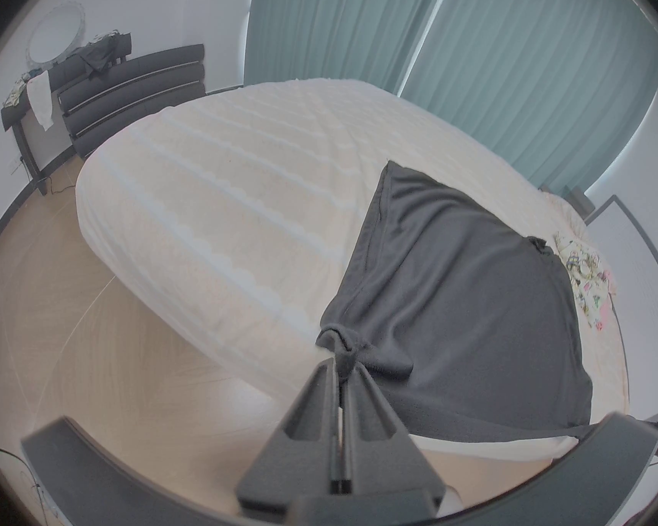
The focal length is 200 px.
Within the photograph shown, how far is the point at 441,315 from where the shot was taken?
0.629ft

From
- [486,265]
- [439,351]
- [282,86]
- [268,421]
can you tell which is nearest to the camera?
[439,351]

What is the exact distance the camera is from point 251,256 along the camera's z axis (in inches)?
7.26

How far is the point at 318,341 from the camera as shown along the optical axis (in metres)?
0.156

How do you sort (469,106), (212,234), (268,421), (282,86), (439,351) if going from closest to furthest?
(439,351) → (212,234) → (268,421) → (282,86) → (469,106)

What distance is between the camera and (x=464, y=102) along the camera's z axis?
3.294 ft

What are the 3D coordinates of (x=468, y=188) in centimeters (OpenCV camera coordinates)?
(34.9, -18.8, 41.0)

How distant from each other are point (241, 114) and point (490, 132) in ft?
5.620

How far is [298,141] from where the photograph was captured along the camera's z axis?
0.325 metres

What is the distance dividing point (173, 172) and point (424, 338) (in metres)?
0.369

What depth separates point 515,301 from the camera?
232 mm

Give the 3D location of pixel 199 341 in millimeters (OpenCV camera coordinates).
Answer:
(-169, 101, 223)

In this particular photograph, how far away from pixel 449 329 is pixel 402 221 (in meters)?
0.148

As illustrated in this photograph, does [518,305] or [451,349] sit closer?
[451,349]

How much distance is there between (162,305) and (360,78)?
1876 millimetres

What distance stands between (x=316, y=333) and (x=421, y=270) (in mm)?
137

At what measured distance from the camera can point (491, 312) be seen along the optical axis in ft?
0.681

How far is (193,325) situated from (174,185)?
6.86 inches

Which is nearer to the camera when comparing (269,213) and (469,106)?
(269,213)

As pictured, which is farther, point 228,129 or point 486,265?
point 228,129

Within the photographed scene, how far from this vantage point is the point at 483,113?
0.986m

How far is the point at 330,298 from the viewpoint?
180 mm

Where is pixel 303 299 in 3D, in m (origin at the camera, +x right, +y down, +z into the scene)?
(-0.023, 0.032, 0.174)
